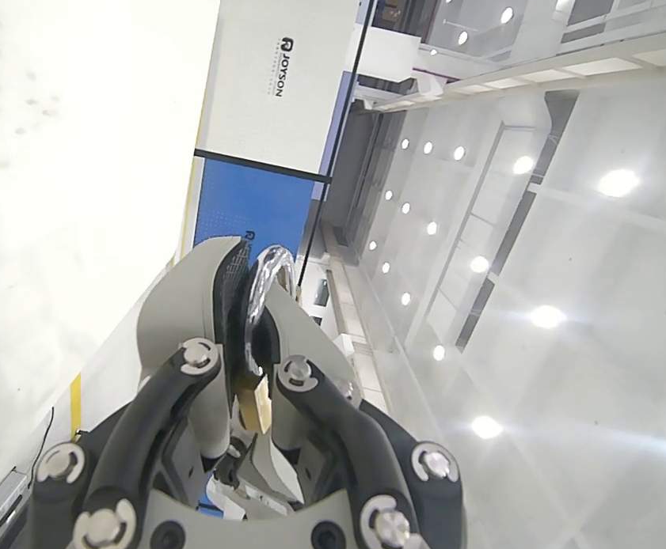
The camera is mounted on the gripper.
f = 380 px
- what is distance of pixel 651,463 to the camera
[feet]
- roughly 17 feet
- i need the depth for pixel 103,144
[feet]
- roughly 1 foot
